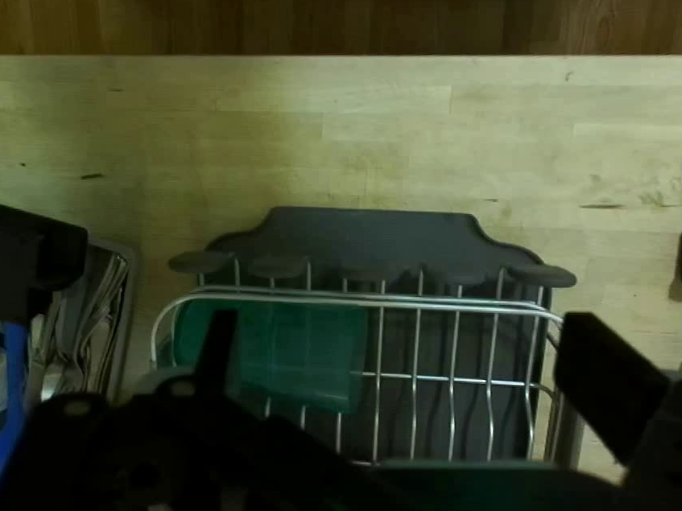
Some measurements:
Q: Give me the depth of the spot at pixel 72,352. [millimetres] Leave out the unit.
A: 554
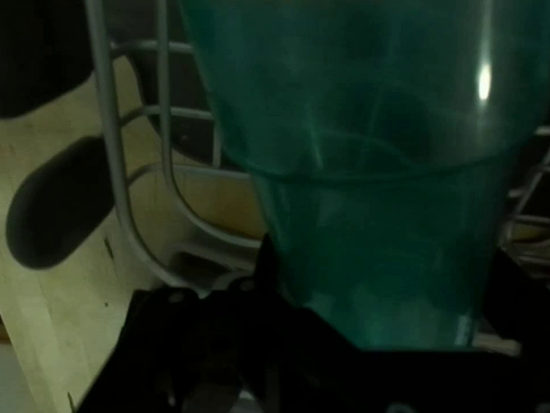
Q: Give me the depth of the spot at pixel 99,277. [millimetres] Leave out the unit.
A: 349
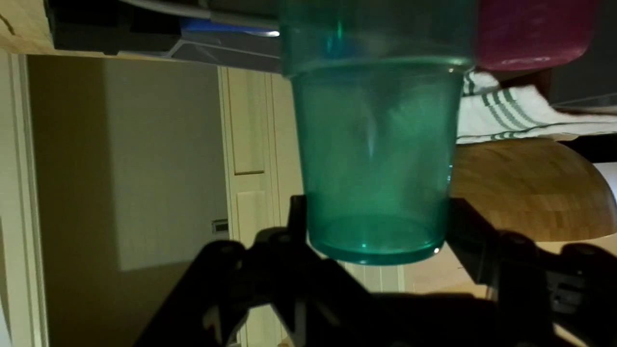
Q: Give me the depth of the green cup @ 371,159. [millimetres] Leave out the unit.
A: 125
